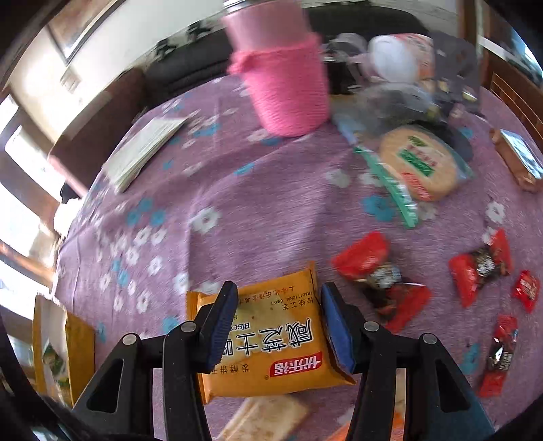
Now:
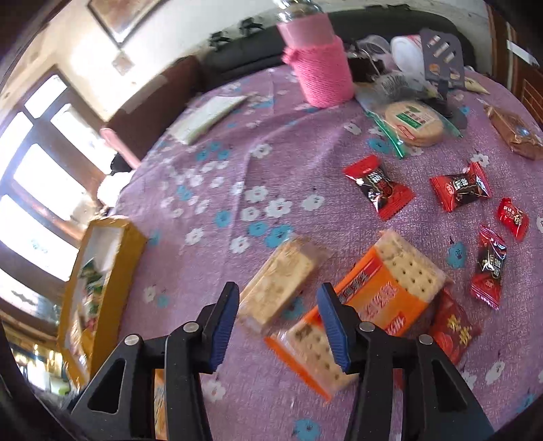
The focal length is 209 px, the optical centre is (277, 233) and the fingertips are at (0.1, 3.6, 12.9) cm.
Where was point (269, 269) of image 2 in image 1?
[249, 412]
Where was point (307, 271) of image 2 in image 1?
[300, 418]
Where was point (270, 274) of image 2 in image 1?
[252, 418]
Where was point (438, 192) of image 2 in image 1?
[458, 282]
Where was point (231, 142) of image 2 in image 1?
[165, 200]
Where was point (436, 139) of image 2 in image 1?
[451, 189]
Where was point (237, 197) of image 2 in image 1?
[183, 300]
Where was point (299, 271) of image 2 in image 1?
[289, 417]
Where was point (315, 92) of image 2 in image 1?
[277, 116]
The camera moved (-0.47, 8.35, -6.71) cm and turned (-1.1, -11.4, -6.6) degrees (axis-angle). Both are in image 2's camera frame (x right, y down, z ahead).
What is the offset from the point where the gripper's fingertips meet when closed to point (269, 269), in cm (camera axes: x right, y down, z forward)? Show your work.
Same point in image 1: (249, 412)
Lens distortion: too large to triangulate
Estimated depth ≈ 16.9 cm
Right of the camera = (x - centre x) · depth / focal length = (269 - 277) · 16.9 / 209 = -0.6 cm
Down from the camera = (y - centre y) · depth / focal length = (269 - 233) · 16.9 / 209 = 2.9 cm
From the fingertips = (right, down, depth) - fingertips = (-0.6, 2.9, 16.9) - (0.1, 3.6, 12.9) = (-0.7, -0.7, 4.0) cm
Between the fingers? no
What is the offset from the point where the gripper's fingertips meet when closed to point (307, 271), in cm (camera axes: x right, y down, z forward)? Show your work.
Same point in image 1: (300, 418)
Lens distortion: too large to triangulate
Estimated depth ≈ 15.6 cm
Right of the camera = (x - centre x) · depth / focal length = (307 - 277) · 15.6 / 209 = 2.2 cm
Down from the camera = (y - centre y) · depth / focal length = (271 - 233) · 15.6 / 209 = 2.8 cm
From the fingertips = (right, down, depth) - fingertips = (2.2, 2.8, 15.6) - (0.1, 3.6, 12.9) = (2.1, -0.8, 2.7) cm
Between the fingers? no
